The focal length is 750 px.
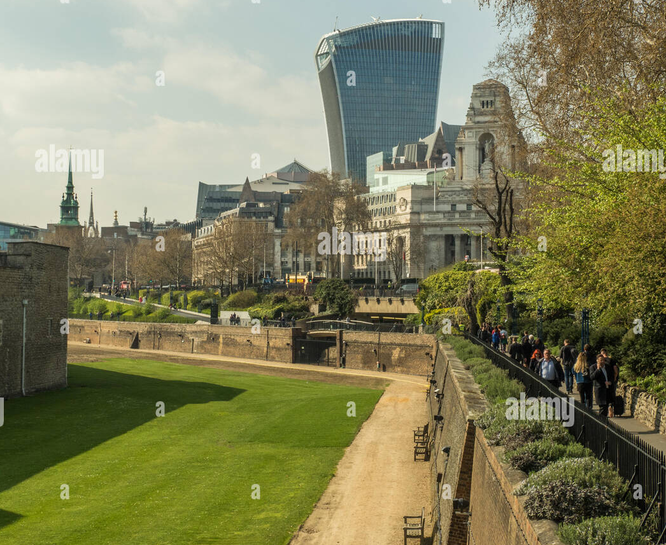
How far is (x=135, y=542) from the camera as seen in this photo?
18785 mm

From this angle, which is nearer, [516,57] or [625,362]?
[625,362]

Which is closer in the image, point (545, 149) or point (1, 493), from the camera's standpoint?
point (1, 493)

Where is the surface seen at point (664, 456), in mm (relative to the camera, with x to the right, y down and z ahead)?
(4089, 2279, 9182)

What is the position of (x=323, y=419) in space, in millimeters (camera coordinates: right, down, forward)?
(-458, 7371, 37724)

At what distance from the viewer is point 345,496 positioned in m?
24.5

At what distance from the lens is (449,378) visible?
83.7ft

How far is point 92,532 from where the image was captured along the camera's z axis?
1927cm

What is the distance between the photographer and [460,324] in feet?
172

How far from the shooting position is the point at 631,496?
9477 millimetres

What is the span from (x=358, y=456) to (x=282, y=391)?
17.0 meters

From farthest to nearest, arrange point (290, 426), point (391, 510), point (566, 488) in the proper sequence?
1. point (290, 426)
2. point (391, 510)
3. point (566, 488)

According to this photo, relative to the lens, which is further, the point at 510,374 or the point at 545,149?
the point at 545,149

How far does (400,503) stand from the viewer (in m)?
24.2

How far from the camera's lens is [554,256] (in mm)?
23442

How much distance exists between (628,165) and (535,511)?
15.0m

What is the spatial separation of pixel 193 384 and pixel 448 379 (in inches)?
967

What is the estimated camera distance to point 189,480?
25.3 metres

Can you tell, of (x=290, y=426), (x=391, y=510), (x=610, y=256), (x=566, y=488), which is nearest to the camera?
(x=566, y=488)

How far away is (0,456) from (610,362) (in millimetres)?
20635

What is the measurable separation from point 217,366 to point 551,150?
42.9 m

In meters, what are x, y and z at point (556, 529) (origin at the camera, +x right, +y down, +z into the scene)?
(2.47, 2.84, 8.25)

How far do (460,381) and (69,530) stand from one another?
11041 millimetres
